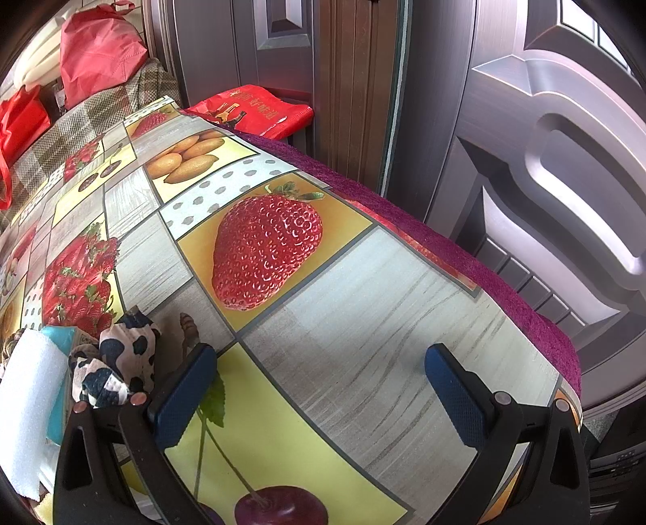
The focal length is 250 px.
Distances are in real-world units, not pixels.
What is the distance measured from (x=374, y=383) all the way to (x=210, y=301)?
9.2 cm

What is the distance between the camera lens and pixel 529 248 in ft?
1.01

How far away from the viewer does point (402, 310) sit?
0.12 metres

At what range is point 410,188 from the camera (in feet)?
1.40

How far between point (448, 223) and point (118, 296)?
0.48 metres

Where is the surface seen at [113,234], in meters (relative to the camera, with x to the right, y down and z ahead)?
(-0.177, -0.034, 0.157)

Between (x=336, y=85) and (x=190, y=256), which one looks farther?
(x=336, y=85)

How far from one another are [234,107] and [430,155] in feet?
1.60

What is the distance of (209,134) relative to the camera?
0.24 m

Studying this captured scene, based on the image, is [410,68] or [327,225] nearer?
[327,225]

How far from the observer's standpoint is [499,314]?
11.0 cm

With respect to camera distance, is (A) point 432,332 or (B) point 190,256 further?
(B) point 190,256

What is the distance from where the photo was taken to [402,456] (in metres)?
0.08

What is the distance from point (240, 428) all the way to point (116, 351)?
0.06 m

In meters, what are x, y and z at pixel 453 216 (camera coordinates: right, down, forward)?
(0.242, -0.104, 0.398)

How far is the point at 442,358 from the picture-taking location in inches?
3.49

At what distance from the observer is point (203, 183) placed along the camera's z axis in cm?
17.7

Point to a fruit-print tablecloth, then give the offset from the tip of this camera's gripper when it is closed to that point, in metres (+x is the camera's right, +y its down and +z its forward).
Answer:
[363,323], offset (0.020, -0.013, -0.014)
